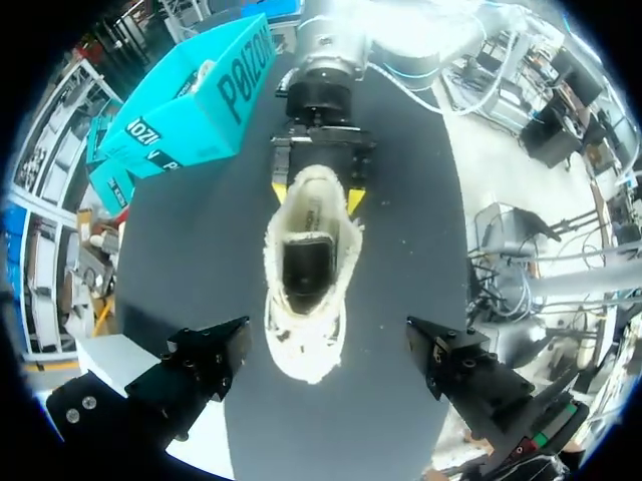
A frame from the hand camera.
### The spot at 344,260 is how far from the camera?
Around 0.180 m.

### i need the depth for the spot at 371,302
Close to 0.267 m.

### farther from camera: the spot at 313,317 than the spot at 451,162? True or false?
false

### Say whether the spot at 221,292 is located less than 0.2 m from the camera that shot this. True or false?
false

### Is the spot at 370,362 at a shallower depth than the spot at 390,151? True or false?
true

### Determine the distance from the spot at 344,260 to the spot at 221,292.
roughly 0.204 m

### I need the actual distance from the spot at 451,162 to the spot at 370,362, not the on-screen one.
My estimate is 0.346 m.

